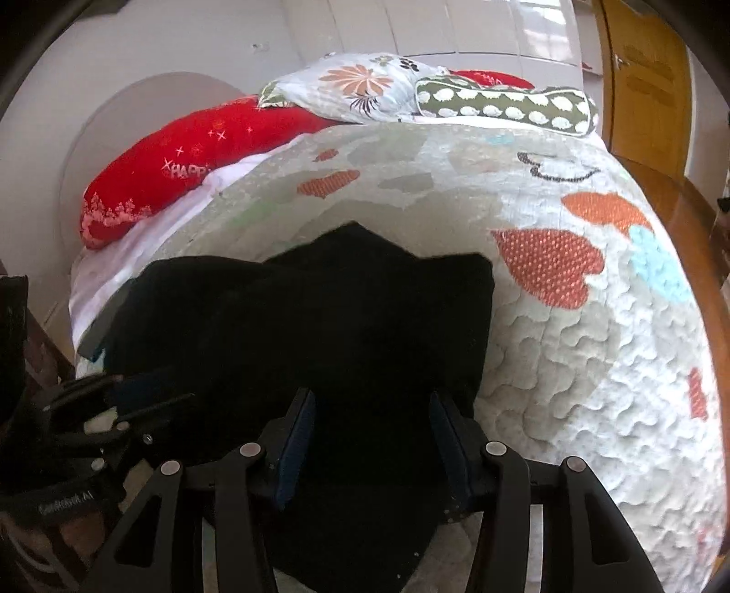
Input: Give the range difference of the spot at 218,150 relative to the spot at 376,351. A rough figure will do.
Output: Approximately 41 cm.
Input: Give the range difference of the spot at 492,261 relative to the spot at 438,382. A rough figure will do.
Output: Approximately 5 cm.
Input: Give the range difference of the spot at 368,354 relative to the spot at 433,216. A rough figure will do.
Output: Approximately -9 cm.
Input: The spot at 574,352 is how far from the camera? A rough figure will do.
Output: Approximately 13 cm.
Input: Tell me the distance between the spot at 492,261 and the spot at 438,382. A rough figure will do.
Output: Approximately 10 cm.
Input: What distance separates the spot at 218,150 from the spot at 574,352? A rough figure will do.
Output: Approximately 79 cm.
